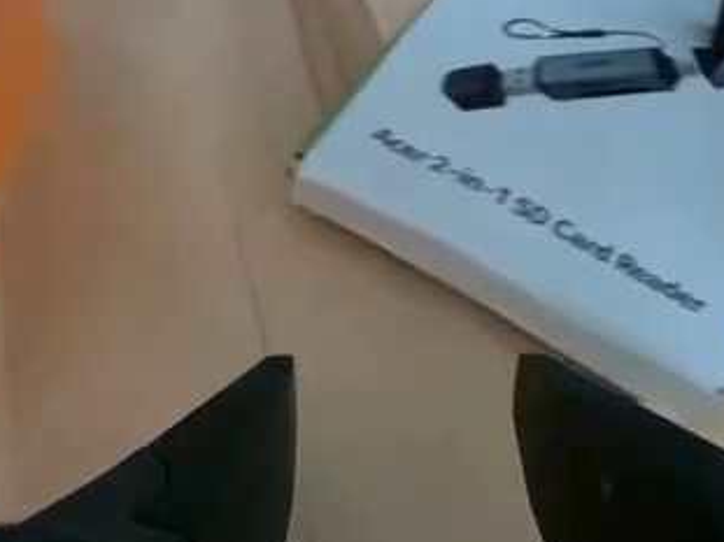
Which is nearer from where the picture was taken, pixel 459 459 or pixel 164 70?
pixel 459 459

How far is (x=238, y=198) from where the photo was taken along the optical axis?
0.511ft

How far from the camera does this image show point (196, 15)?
179 mm

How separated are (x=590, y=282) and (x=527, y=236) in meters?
0.015

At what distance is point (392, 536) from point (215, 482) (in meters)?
0.069

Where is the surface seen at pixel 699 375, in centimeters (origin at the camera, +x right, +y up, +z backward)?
(6.2, -1.9, -13.9)

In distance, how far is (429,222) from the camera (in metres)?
0.145

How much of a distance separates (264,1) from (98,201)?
69mm

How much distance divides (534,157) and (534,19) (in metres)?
0.042

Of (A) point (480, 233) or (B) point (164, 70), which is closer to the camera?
(A) point (480, 233)

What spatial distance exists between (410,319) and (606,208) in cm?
4.6

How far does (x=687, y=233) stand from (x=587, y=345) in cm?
3.4

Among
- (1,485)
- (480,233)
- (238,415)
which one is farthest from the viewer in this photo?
(480,233)

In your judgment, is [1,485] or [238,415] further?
[1,485]

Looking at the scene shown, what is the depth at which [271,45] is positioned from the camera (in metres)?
0.178

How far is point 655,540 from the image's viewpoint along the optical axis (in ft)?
0.229

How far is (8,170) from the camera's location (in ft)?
0.493

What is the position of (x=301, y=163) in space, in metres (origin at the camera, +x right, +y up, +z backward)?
(-0.012, 0.021, -0.150)

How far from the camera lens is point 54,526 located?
0.188 ft

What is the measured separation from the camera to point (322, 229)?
15.5 centimetres

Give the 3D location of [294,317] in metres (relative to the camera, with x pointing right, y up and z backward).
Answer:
(-0.013, -0.009, -0.145)

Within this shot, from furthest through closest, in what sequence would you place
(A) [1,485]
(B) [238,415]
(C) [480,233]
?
(C) [480,233]
(A) [1,485]
(B) [238,415]

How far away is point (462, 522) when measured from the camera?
131 mm
